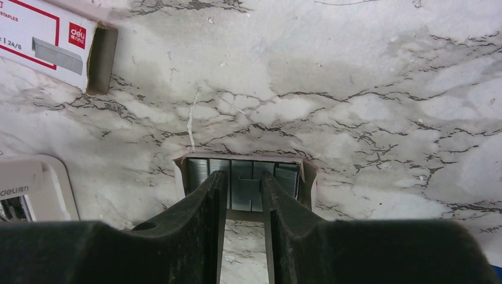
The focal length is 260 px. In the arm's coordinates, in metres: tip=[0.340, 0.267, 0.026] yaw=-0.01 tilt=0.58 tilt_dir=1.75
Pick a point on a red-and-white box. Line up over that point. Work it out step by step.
Red-and-white box: pixel (61, 44)
Spot straight below the gripper: (244, 173)
Error right in the picture ≈ -0.091 m
Error up in the picture ≈ 0.073 m
Picture right, in the arm's axes = (cos(yaw), sin(yaw)) = (cos(-0.01), sin(-0.01)) = (1.000, -0.010)
Picture up, in the arm's axes = (-sin(yaw), cos(yaw)) = (0.010, 1.000)
Move = error right × picture right + error up × picture up = -0.091 × (1.000, -0.010) + 0.073 × (0.010, 1.000) = (-0.090, 0.074) m
Goal = tip + move = (0.340, 0.267) + (-0.090, 0.074) = (0.250, 0.341) m
Distance to move = √((-0.090)² + 0.074²) = 0.117 m
Lined up before moving (within 0.02 m)? 0.117 ≥ 0.02, so no
